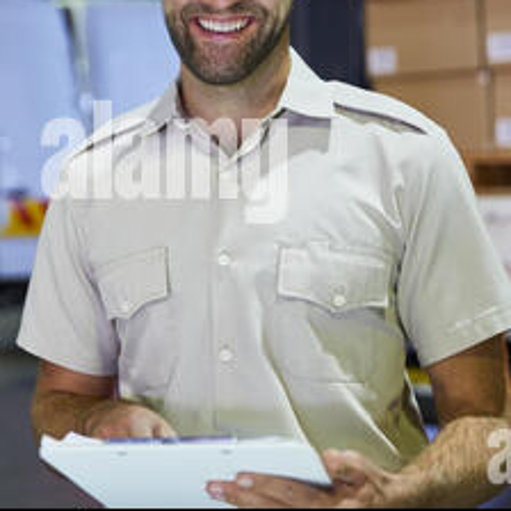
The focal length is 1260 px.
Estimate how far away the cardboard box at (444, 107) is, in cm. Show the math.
Edge pixels: (374, 87), (490, 87)
Real size ~ 33.8 cm
Apparent size = 490 - 374 = 116 px
Distance from the camera = focal length * real size / apparent size = 1260 * 33.8 / 116 = 367.1 cm
